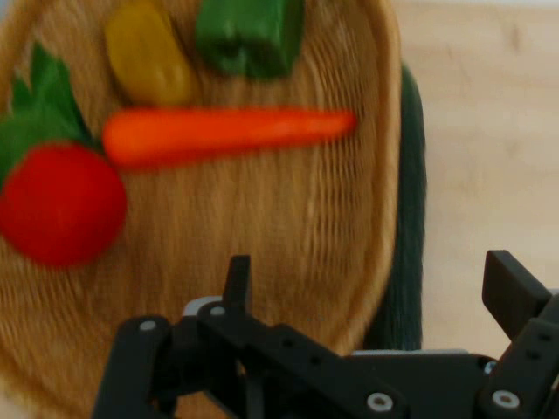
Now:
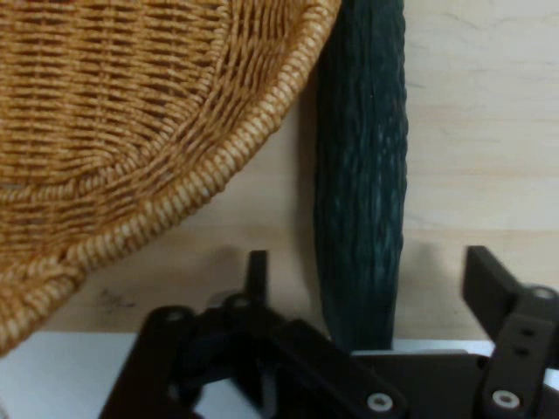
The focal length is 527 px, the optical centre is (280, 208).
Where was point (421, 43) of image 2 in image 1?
[434, 283]
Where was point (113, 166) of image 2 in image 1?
hidden
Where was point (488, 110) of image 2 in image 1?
[477, 334]
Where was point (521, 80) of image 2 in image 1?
hidden
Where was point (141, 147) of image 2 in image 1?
hidden
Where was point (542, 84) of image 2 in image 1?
hidden
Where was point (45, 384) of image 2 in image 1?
out of view
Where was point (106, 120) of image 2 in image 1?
hidden
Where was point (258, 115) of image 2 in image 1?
hidden
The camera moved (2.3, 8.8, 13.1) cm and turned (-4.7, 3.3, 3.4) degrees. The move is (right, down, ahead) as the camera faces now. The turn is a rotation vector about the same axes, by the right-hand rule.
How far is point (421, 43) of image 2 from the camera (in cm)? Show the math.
Match in image 1: (434, 283)
Lens distortion: small
Corrected for the turn = (434, 283) rotated by (4.7, -3.3, -3.4) degrees = (403, 230)
Disparity in y = 230 − 43 = 187 px
Pixels from centre = 230 − 208 = 22 px
Depth = (focal length × move down − pixels from centre × move ahead) ÷ disparity = (527 × 8.8 − 22 × 13.1) ÷ 187 = (4637.6 − 288.2) ÷ 187 = 4349.4 ÷ 187 = 23.3 cm
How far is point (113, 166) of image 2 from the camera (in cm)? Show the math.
Match in image 1: hidden, so can't triangulate
Estimated depth ≈ 22.2 cm
